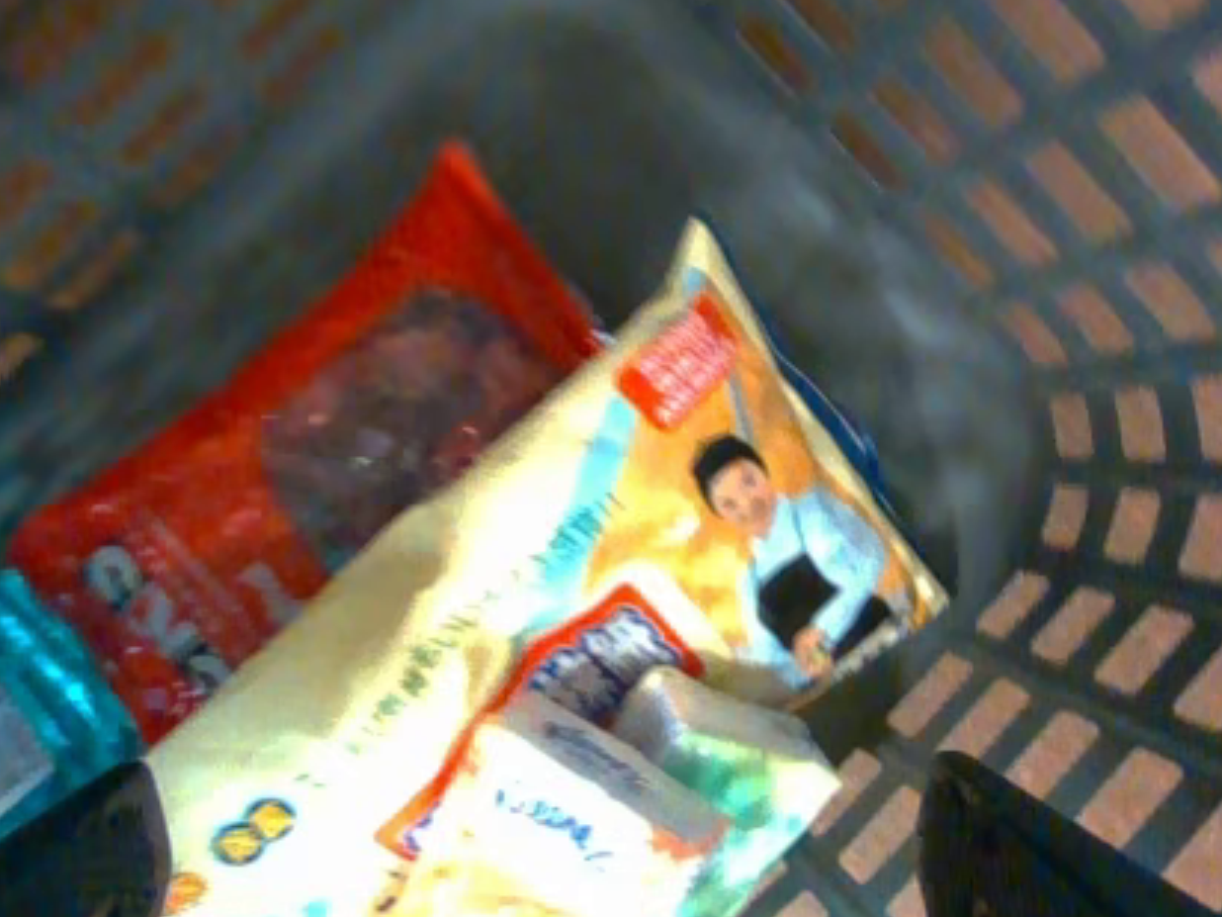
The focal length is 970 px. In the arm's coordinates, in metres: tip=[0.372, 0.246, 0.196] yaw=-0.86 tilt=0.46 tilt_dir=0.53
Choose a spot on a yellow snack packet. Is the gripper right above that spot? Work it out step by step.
Yellow snack packet: at (659, 532)
Spot straight below the gripper: (495, 619)
Offset right in the picture: about 0.036 m
Offset up in the picture: about 0.019 m
Picture right, in the arm's axes = (cos(yaw), sin(yaw)) = (cos(-0.86), sin(-0.86)) = (0.652, -0.758)
Picture up, in the arm's axes = (-sin(yaw), cos(yaw)) = (0.758, 0.652)
Move = offset right * picture right + offset up * picture up = 0.036 * (0.652, -0.758) + 0.019 * (0.758, 0.652) = (0.038, -0.015) m
New position = tip + move = (0.372, 0.246) + (0.038, -0.015) = (0.410, 0.231) m
Length of the move = sqrt(0.038^2 + (-0.015)^2) = 0.041 m
Lined up (within 0.02 m)? 0.041 >= 0.02, so no
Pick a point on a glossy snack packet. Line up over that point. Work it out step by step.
Glossy snack packet: at (179, 556)
Spot straight below the gripper: (495, 619)
Offset right in the picture: about -0.078 m
Offset up in the picture: about 0.010 m
Picture right, in the arm's axes = (cos(yaw), sin(yaw)) = (cos(-0.86), sin(-0.86)) = (0.652, -0.758)
Picture up, in the arm's axes = (-sin(yaw), cos(yaw)) = (0.758, 0.652)
Move = offset right * picture right + offset up * picture up = -0.078 * (0.652, -0.758) + 0.010 * (0.758, 0.652) = (-0.043, 0.066) m
New position = tip + move = (0.372, 0.246) + (-0.043, 0.066) = (0.329, 0.312) m
Length of the move = sqrt((-0.043)^2 + 0.066^2) = 0.079 m
Lined up before moving (within 0.02 m)? 0.079 >= 0.02, so no
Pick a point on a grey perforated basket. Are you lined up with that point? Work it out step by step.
Grey perforated basket: at (1084, 167)
Spot straight below the gripper: (495, 619)
Offset right in the picture: about 0.124 m
Offset up in the picture: about 0.100 m
Picture right, in the arm's axes = (cos(yaw), sin(yaw)) = (cos(-0.86), sin(-0.86)) = (0.652, -0.758)
Picture up, in the arm's axes = (-sin(yaw), cos(yaw)) = (0.758, 0.652)
Move = offset right * picture right + offset up * picture up = 0.124 * (0.652, -0.758) + 0.100 * (0.758, 0.652) = (0.157, -0.029) m
New position = tip + move = (0.372, 0.246) + (0.157, -0.029) = (0.529, 0.217) m
Length of the move = sqrt(0.157^2 + (-0.029)^2) = 0.160 m
Lined up (within 0.02 m)? 0.160 >= 0.02, so no
